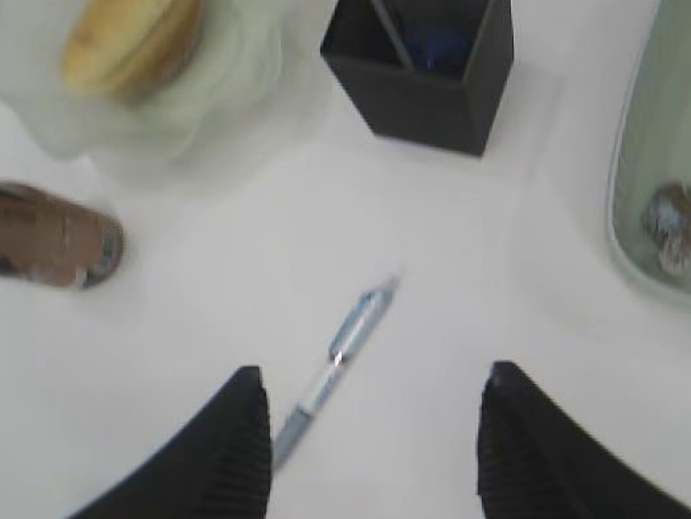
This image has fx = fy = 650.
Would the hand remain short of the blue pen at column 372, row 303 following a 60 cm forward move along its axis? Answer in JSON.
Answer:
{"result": false}
